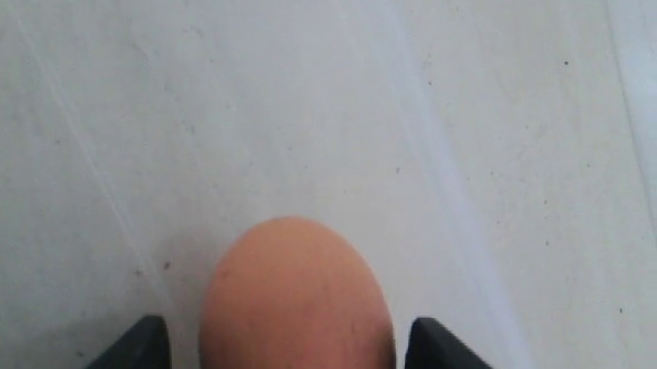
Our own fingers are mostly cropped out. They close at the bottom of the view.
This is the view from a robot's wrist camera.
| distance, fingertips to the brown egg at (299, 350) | 2.2 centimeters |
